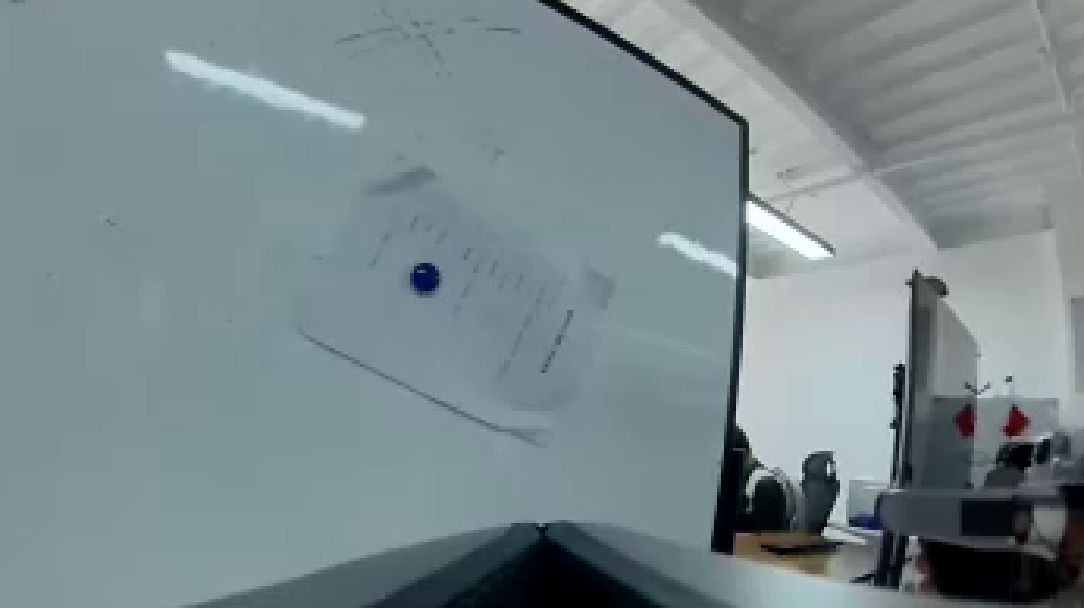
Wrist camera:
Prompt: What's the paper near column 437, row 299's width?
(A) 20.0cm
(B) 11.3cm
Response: A

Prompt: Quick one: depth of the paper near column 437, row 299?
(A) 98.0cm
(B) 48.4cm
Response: B

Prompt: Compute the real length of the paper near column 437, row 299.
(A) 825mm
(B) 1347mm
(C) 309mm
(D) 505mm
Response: C

